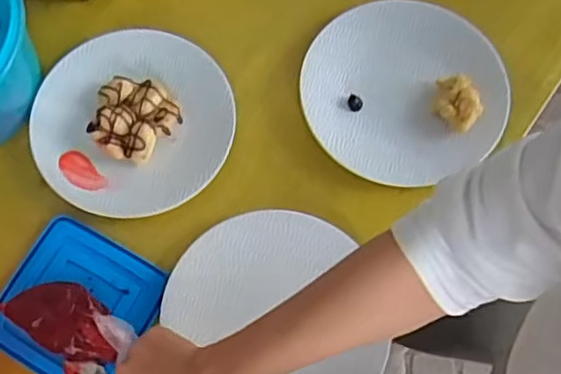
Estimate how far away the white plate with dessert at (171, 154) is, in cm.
65.4
